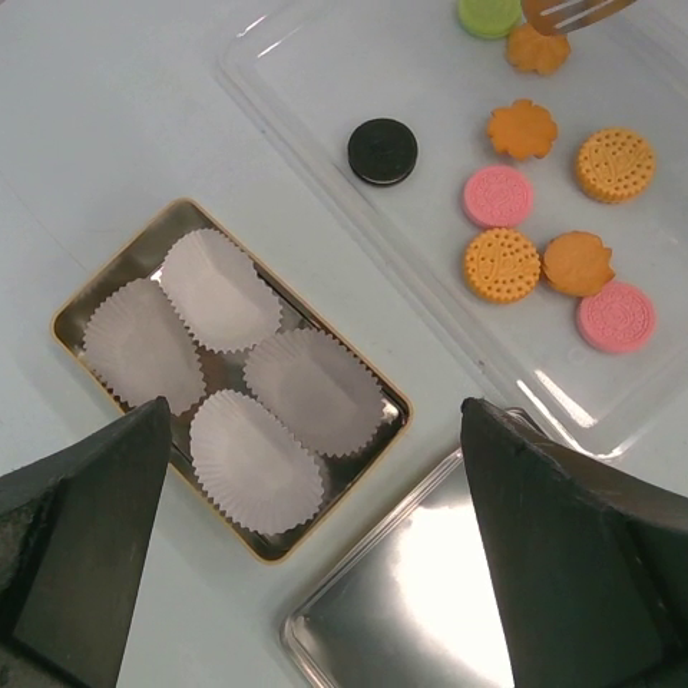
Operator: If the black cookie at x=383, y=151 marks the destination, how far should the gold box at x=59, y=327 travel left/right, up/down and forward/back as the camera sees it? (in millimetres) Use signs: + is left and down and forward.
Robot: (-193, -119, 47)
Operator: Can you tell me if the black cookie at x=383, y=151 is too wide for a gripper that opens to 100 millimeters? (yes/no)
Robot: No.
